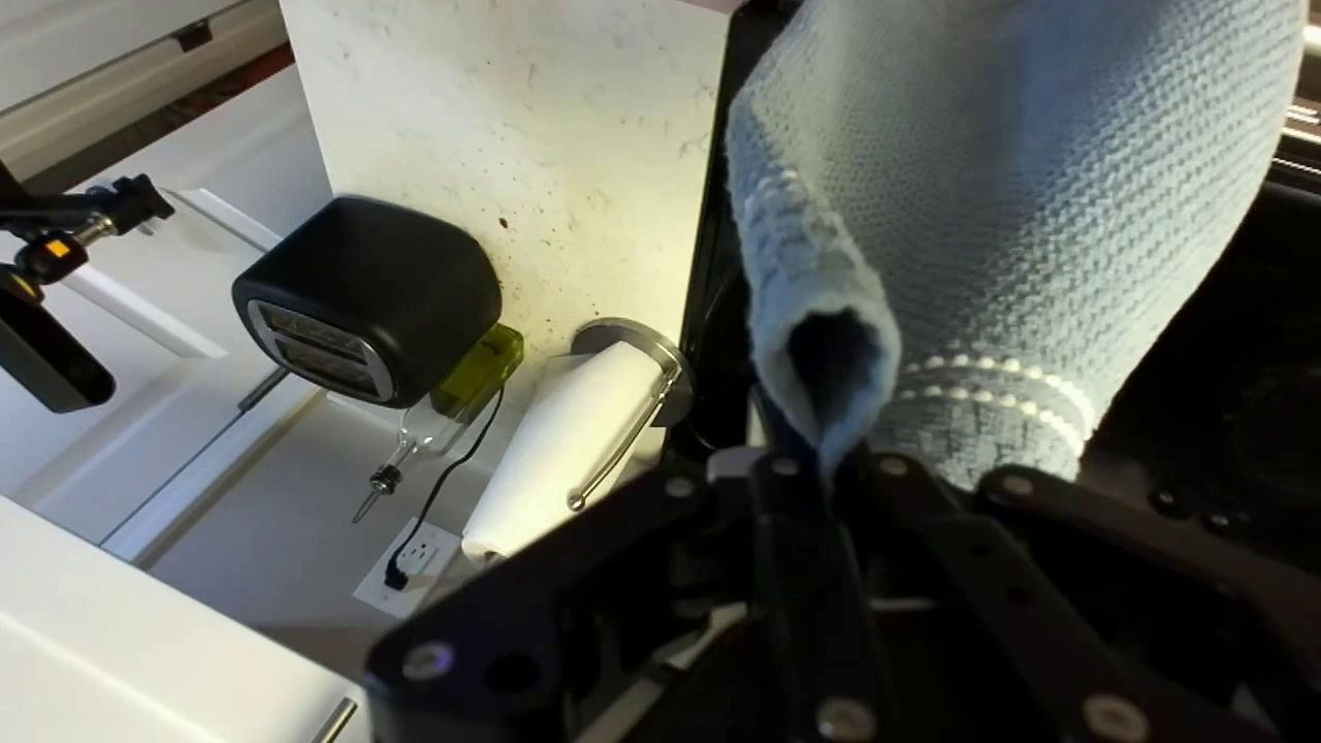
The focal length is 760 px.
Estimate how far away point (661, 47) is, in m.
0.633
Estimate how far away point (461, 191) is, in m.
0.848
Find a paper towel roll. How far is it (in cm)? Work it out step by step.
Location: (589, 404)
Edges: (478, 563), (628, 345)
Apparent size = √((628 − 478)² + (563 − 345)²) = 265 px
Real size ≈ 29.4 cm
Depth = focal length × real size / apparent size = 760 × 29.4 / 265 = 84.3 cm
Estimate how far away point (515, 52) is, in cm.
69.6
